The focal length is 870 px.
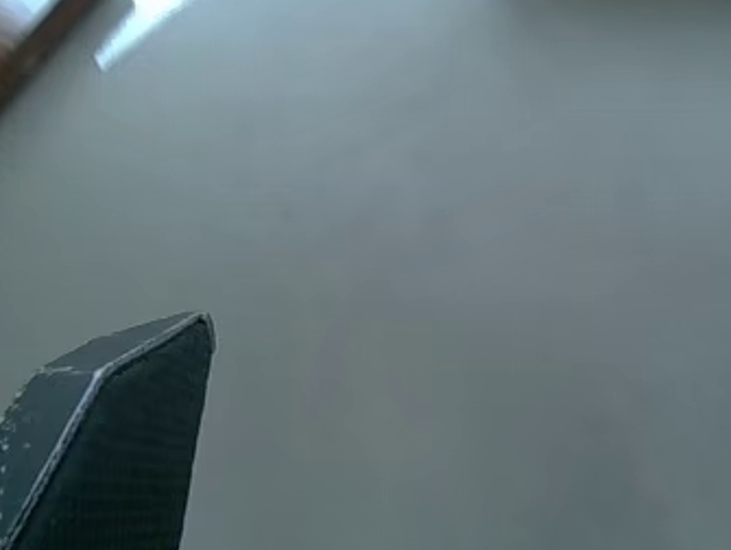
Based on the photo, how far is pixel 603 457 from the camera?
4.75 inches

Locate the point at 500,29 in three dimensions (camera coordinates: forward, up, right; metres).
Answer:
(0.173, 0.050, 0.027)

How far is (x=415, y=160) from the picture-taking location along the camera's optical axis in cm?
16.5

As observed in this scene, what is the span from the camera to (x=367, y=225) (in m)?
0.161

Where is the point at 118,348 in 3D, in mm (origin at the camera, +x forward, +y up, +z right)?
(83, -7, -23)

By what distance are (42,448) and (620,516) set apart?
0.080m

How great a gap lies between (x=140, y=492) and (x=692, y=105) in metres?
0.115

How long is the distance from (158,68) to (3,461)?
155mm

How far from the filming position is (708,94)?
0.484 ft

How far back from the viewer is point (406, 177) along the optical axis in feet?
0.535

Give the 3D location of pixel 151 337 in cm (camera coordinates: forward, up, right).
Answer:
(8.8, -0.6, -2.1)

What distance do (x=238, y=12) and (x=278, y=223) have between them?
0.215ft

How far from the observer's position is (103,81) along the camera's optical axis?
212 mm

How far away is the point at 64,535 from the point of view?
65 mm

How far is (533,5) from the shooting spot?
0.173 meters

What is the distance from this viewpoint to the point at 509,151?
6.19 inches

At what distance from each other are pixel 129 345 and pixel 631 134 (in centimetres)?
10.0

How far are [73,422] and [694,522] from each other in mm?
81
